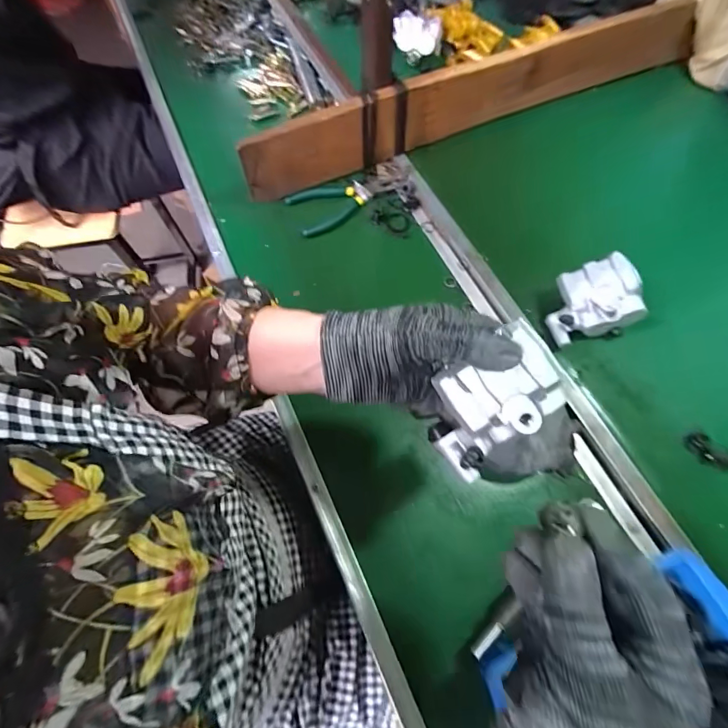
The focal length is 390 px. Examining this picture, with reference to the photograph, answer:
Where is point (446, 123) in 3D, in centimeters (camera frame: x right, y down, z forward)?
(11.9, -34.7, 56.4)

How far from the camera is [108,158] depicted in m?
0.762

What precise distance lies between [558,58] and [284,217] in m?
0.444

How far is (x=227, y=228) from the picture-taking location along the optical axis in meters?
0.525

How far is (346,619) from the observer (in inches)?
17.09

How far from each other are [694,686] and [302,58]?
0.859 m

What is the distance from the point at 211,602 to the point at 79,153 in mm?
866

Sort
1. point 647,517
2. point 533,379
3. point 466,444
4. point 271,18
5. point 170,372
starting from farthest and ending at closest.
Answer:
point 271,18 > point 647,517 > point 170,372 > point 466,444 > point 533,379

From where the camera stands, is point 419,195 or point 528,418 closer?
point 528,418

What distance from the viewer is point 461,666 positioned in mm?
333

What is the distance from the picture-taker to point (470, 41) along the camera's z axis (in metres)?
0.616

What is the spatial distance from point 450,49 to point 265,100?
1.063 feet

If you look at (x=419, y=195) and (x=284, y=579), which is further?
(x=419, y=195)

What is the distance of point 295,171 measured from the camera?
1.664 feet

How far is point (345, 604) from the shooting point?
44.6 cm

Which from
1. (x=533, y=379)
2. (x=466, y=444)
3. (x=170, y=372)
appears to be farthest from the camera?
(x=170, y=372)

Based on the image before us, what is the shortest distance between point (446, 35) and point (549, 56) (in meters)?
0.202

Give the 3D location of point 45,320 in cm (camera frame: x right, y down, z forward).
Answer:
(-16.9, -2.3, 20.8)

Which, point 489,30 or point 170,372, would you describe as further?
point 489,30

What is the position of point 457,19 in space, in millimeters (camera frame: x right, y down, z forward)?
(153, -561, 638)

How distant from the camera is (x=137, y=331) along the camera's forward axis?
256mm

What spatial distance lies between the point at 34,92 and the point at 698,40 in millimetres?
1052

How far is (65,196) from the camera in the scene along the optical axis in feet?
2.581
